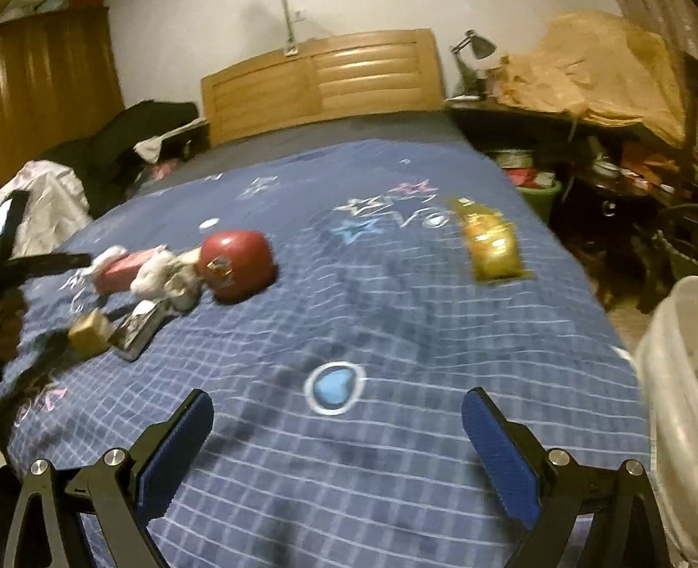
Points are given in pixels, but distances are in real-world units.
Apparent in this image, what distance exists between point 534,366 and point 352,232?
25.3 cm

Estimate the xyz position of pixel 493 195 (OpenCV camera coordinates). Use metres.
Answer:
(0.218, -0.136, 0.421)

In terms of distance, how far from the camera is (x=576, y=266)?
0.26 meters

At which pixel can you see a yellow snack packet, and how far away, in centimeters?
(490,245), 23.5 centimeters

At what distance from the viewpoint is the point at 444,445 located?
0.426 feet

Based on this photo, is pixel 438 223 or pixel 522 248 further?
pixel 438 223

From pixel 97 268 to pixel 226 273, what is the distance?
0.822 ft

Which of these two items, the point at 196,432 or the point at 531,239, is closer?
the point at 196,432

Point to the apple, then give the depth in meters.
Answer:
(239, 263), 0.275 meters

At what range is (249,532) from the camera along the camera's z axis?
11.0 cm

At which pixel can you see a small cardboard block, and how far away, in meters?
(89, 334), 0.244 meters

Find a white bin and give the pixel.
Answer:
[694,403]

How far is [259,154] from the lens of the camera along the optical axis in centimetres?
116.1

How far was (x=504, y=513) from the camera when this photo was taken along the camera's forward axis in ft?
0.32

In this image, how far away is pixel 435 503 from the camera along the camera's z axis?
0.11 meters

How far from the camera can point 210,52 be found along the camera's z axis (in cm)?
152.3

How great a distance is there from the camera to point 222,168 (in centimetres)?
110.5

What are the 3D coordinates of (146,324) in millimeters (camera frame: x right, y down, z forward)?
(-200, 38, 258)

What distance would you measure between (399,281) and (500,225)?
10.3cm

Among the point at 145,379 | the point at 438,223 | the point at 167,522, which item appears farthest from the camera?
the point at 438,223

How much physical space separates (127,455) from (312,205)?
1.505 feet
